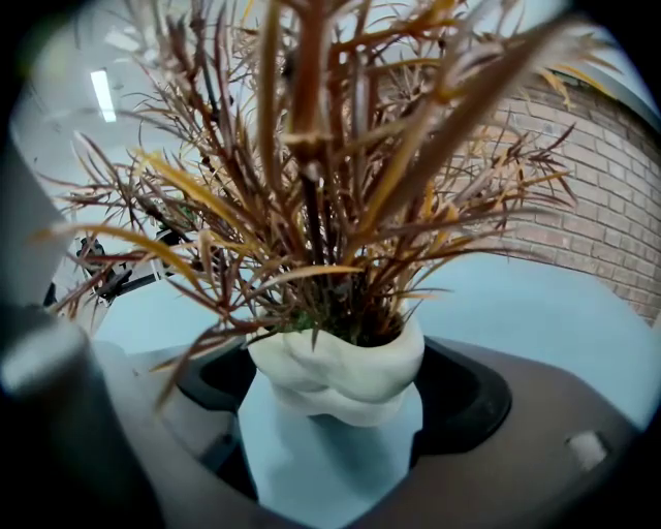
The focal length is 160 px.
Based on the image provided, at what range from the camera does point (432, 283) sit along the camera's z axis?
215 millimetres

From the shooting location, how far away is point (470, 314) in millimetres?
139

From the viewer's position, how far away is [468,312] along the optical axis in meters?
0.143

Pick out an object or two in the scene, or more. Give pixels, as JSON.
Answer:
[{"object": "lumpy white pot", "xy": [336, 375]}]
